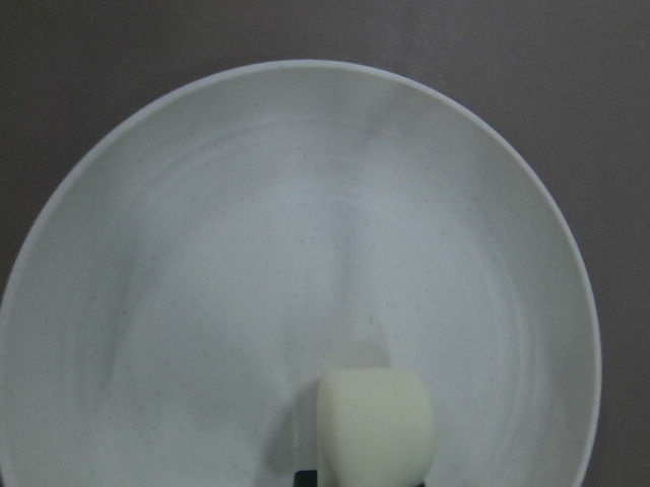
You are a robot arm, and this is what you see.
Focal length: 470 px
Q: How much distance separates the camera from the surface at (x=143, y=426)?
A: Approximately 6.1 in.
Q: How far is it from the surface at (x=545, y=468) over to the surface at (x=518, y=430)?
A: Approximately 0.6 in.
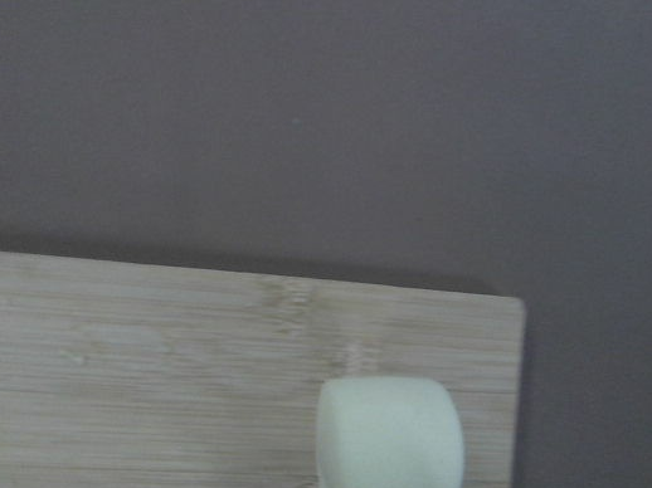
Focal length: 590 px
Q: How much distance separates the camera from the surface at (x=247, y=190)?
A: Approximately 8.6 in.
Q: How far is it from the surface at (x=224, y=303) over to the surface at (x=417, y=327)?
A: Approximately 2.7 in.
